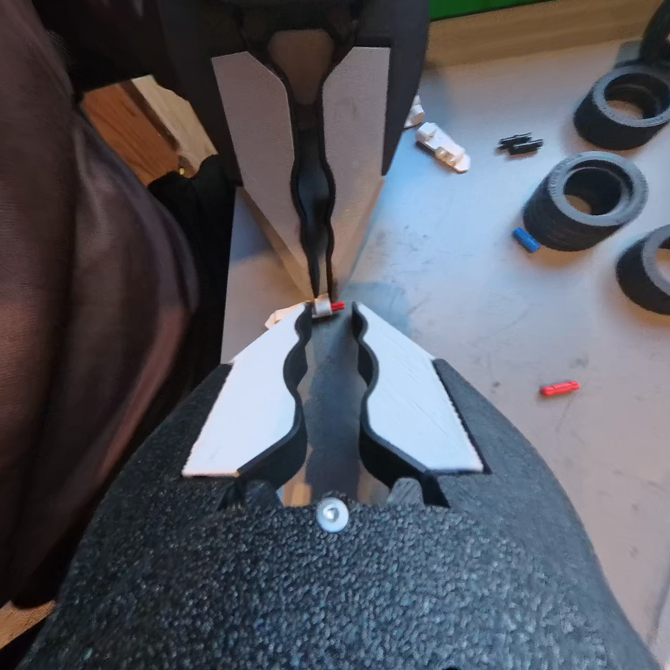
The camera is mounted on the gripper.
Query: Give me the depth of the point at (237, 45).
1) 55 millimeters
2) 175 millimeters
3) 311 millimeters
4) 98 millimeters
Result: 4
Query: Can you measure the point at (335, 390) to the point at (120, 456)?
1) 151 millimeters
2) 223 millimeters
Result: 1
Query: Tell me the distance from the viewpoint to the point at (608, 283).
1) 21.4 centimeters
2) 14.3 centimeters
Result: 2
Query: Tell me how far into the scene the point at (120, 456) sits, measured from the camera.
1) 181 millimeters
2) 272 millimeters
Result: 1
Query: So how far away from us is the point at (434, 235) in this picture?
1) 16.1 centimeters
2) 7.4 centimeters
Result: 1
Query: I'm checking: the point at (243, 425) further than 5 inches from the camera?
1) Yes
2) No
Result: 2
